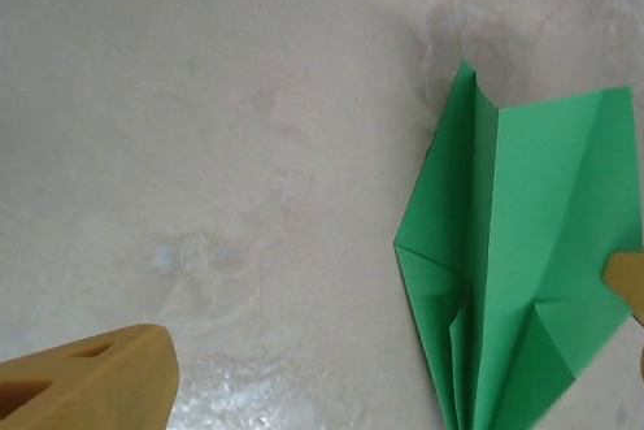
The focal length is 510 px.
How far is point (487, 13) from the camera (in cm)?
27.3
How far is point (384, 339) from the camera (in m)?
0.23
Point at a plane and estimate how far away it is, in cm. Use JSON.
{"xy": [522, 264], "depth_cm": 22.9}
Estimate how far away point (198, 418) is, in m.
0.17
